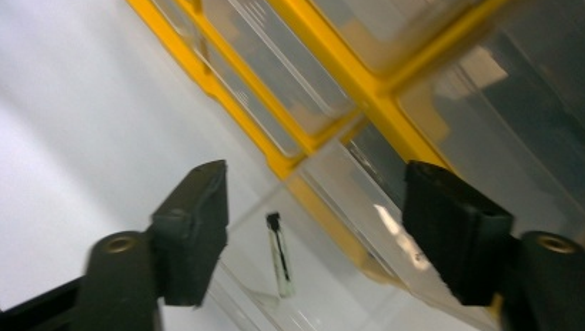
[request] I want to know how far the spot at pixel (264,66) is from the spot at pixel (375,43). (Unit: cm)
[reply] 9.2
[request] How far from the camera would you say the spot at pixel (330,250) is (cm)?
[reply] 32.3
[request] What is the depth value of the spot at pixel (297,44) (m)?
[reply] 0.130
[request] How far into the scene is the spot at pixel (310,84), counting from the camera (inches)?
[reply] 5.4
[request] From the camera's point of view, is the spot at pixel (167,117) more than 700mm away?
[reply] no
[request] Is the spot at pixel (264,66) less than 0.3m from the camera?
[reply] yes
